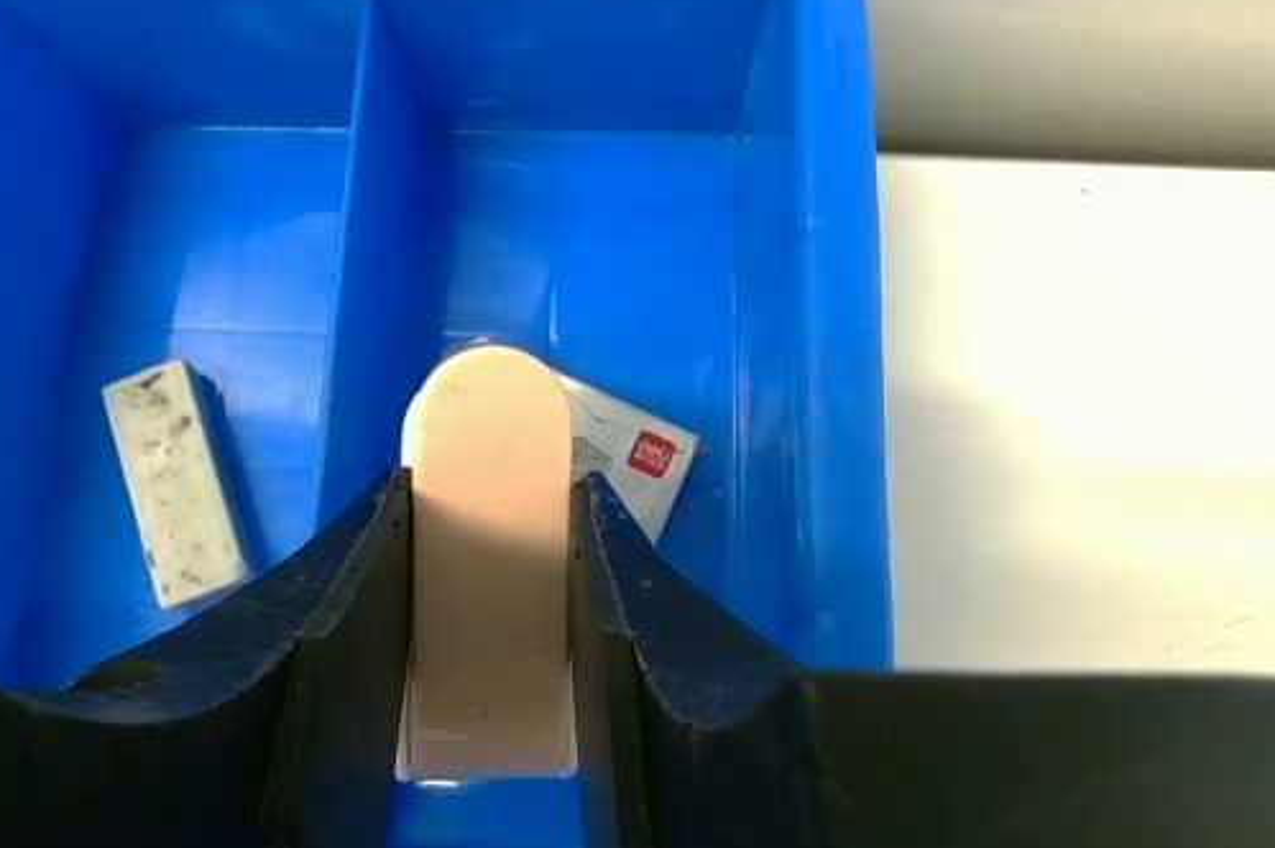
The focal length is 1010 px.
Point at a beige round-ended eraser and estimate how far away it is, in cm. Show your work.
Location: (491, 453)
Opposite edges: (488, 346), (488, 777)
Apparent size = 777 - 346 = 431 px
Real size: about 5.6 cm
Depth = focal length * real size / apparent size = 1010 * 5.6 / 431 = 13.1 cm
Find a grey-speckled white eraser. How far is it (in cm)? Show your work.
Location: (177, 484)
Opposite edges: (130, 495), (219, 472)
Apparent size = sqrt((219 - 130)^2 + (495 - 472)^2) = 92 px
Real size: about 2.1 cm
Depth = focal length * real size / apparent size = 1010 * 2.1 / 92 = 23.1 cm
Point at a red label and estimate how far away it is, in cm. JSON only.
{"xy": [637, 461], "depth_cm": 21.4}
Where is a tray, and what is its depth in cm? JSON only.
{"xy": [829, 274], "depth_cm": 15.9}
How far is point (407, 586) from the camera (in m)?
0.130
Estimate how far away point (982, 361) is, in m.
0.236
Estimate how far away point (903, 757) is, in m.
0.032
